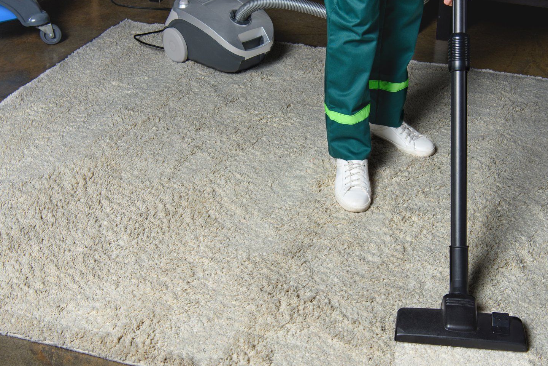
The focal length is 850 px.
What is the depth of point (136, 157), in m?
2.37
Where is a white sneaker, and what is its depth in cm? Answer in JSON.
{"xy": [405, 139], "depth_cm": 238.3}
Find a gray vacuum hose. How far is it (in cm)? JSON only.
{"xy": [317, 7], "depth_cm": 255.4}
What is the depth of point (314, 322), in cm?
187.7
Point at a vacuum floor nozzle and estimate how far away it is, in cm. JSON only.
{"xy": [460, 326], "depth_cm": 180.1}
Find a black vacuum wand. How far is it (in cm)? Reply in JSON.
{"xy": [458, 299], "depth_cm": 181.5}
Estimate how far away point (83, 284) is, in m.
1.96
